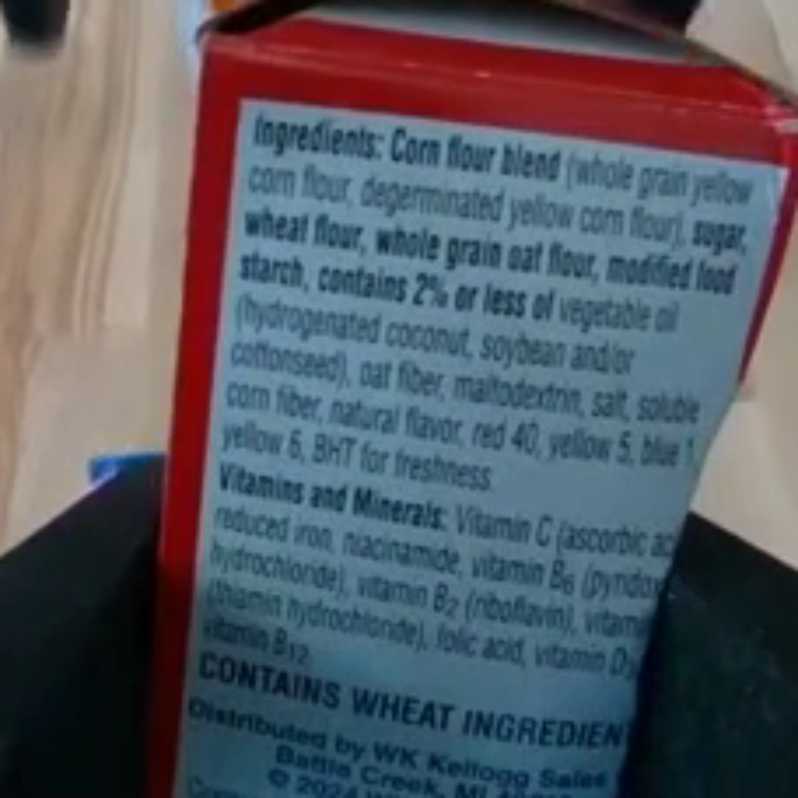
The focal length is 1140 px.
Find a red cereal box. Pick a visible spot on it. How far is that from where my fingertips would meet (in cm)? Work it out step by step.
Where the fingertips would meet: pixel (378, 512), depth ≈ 11.0 cm
Red cereal box: pixel (460, 407), depth ≈ 7.7 cm
Ahead = object depth - fingertip depth = 7.7 - 11.0 = -3.3 cm
Right of the fingertips ≈ 0.2 cm
Down from the fingertips ≈ -1.3 cm
Total distance = √(ahead² + right² + down²) = √((-3.3)² + 0.2² + (-1.3)²) = 3.6 cm
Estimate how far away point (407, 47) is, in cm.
7.4
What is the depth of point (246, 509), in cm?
8.0
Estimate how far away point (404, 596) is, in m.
0.080
